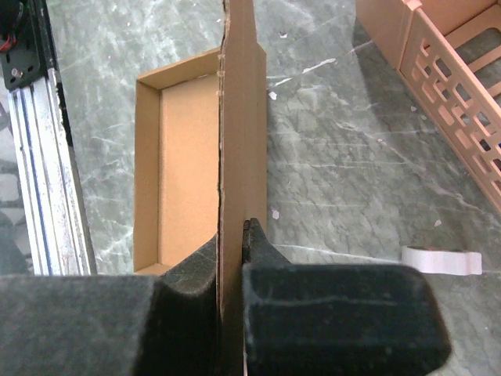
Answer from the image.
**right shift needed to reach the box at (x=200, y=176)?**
nope

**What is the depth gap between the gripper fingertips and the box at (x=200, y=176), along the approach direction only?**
That'd be 4.5 inches.

